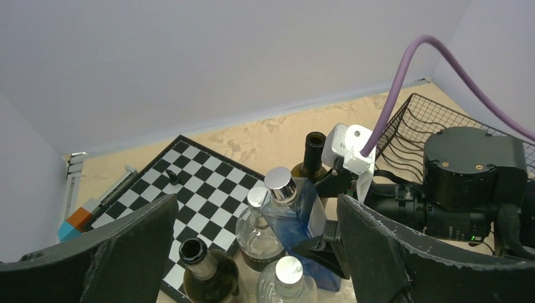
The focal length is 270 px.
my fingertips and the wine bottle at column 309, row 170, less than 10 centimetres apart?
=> no
